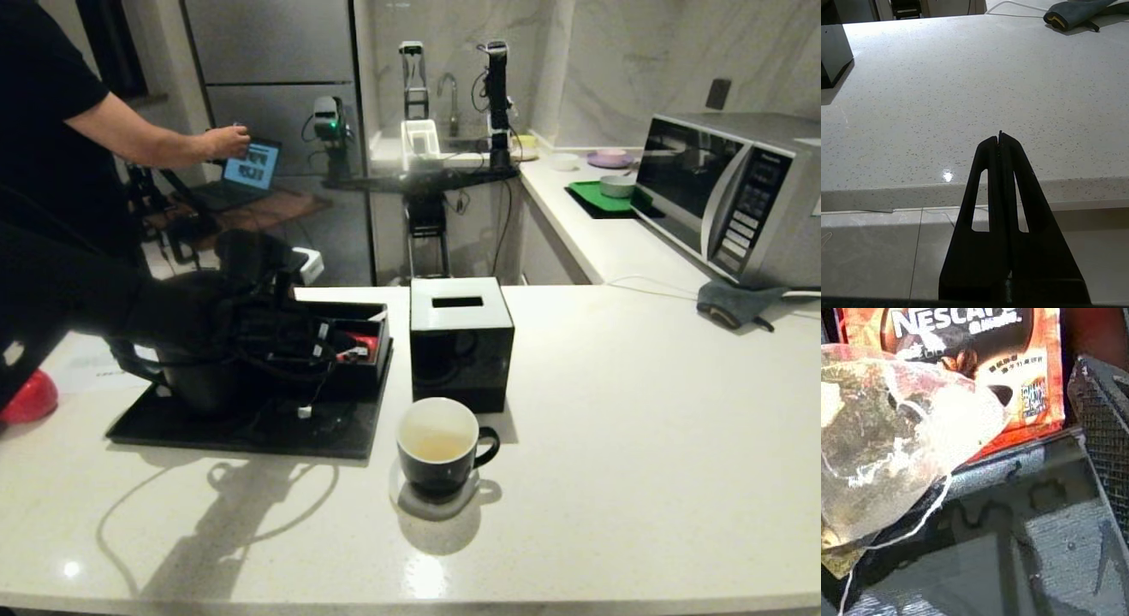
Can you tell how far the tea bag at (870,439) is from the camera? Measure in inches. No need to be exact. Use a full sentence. The tea bag at (870,439) has a depth from the camera of 5 inches.
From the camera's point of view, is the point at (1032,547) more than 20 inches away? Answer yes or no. no
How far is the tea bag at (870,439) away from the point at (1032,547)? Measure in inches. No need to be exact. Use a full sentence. The tea bag at (870,439) and the point at (1032,547) are 4 inches apart.
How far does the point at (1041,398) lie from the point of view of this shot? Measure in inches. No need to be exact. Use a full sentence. The z-distance from the camera to the point at (1041,398) is 8 inches.
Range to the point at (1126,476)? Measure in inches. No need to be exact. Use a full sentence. The point at (1126,476) is at a depth of 4 inches.
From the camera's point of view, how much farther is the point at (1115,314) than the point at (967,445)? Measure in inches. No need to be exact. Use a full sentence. Relative to the point at (967,445), the point at (1115,314) is further back by 1 inch.
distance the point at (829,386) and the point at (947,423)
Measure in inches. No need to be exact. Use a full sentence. The direct distance between the point at (829,386) and the point at (947,423) works out to 1 inch.
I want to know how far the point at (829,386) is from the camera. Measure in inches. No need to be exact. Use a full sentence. Looking through the camera, the point at (829,386) is about 5 inches away.
